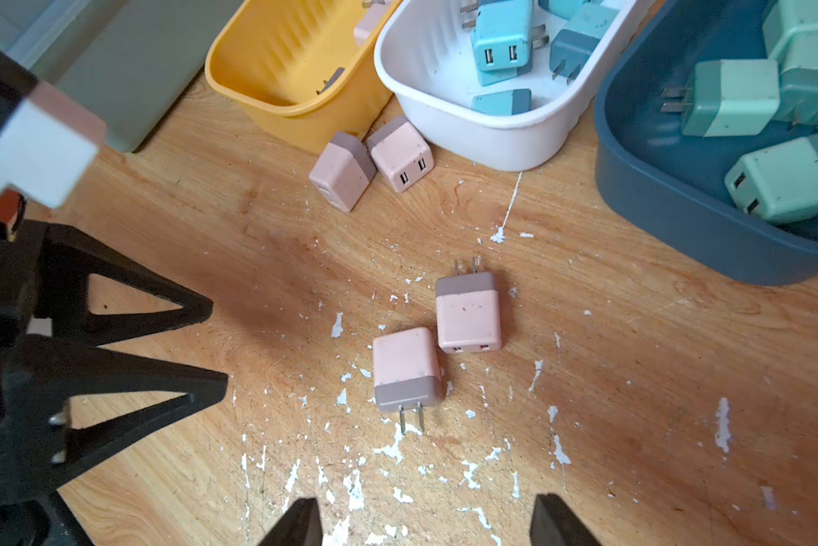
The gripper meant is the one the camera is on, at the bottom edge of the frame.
Does reaching the pink plug at x=466, y=294 mean moving the hand left or right? right
How far should I advance the hand so its fingertips are level with the white plastic tray at x=423, y=47 (cm)? 31.3
tcp to the pink plug at x=466, y=294 along the approach axis, how far
(Unit: cm) 15.3
Is the separation between the dark blue plastic tray at x=710, y=231 and the tool tip below 44 cm? Yes.
Is the white plastic tray at x=423, y=47 higher or lower than the gripper's aim point in the wrist camera, and by what distance (cm)? Use signs: + is down. -14.0
